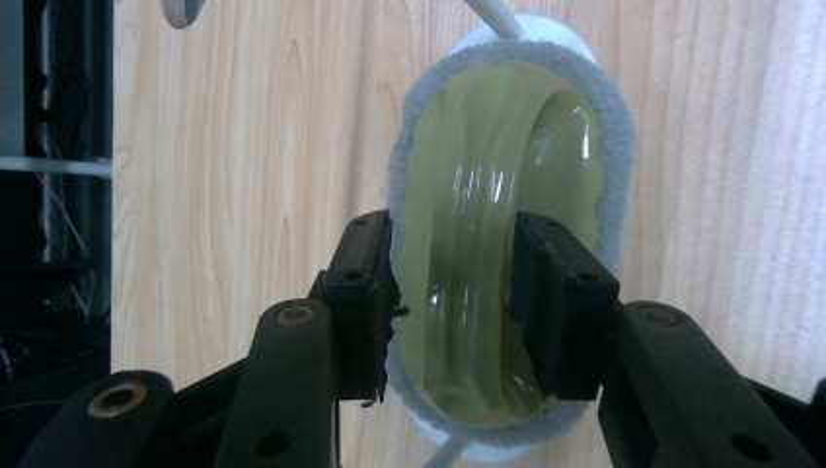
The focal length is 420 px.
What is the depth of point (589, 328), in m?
0.075
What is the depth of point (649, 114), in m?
0.151
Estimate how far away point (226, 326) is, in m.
0.273
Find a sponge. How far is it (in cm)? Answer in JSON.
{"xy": [493, 156], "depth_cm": 10.0}
